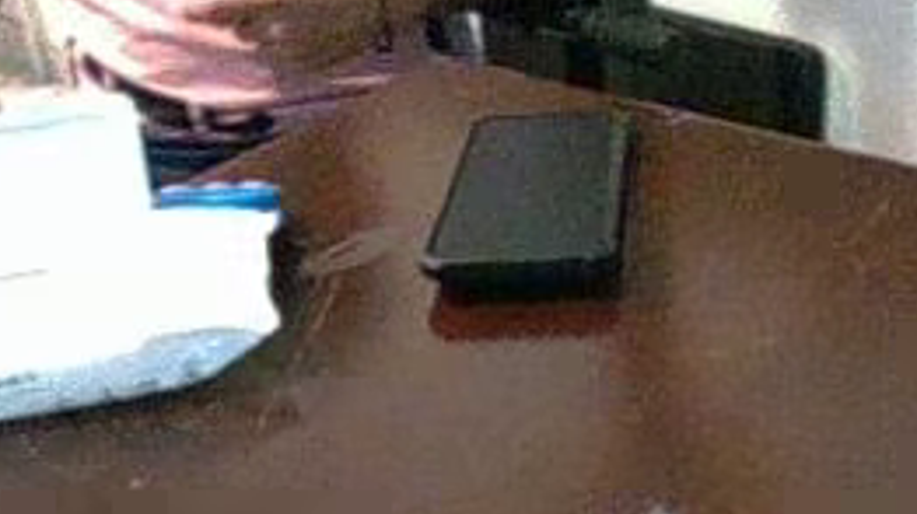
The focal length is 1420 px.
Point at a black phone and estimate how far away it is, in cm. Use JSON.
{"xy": [530, 225], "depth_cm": 56.4}
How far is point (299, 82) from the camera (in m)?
1.024
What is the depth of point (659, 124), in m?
0.659
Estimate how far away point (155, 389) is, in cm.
51.7
